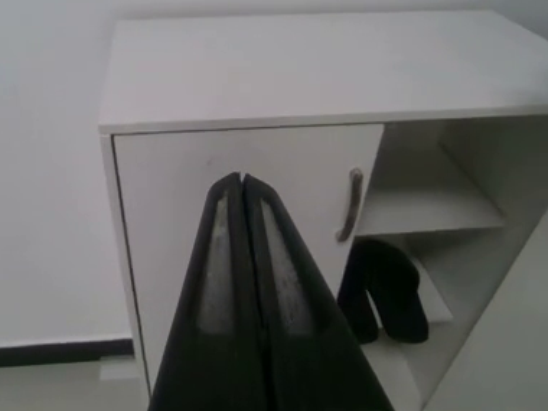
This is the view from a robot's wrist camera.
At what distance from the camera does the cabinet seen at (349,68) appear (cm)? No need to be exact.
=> 43 centimetres
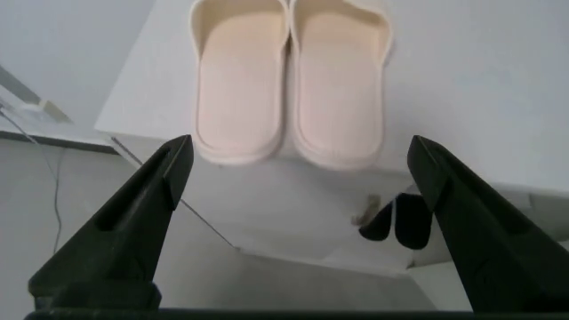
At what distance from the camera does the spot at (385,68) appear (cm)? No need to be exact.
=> 30 centimetres
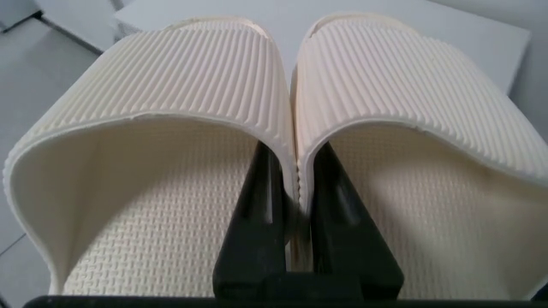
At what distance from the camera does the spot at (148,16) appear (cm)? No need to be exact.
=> 53 centimetres
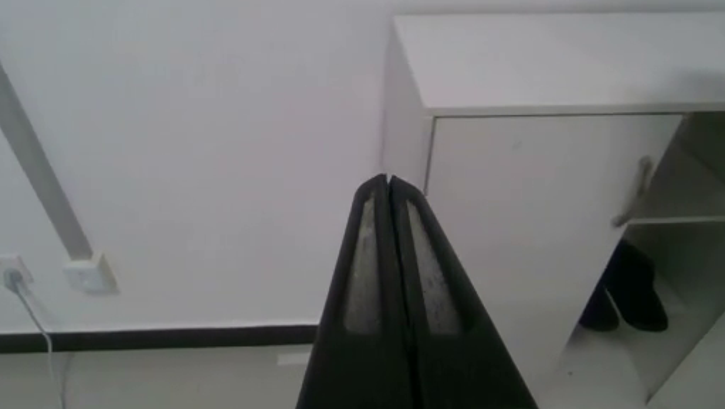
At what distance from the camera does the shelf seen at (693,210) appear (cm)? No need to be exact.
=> 56 centimetres
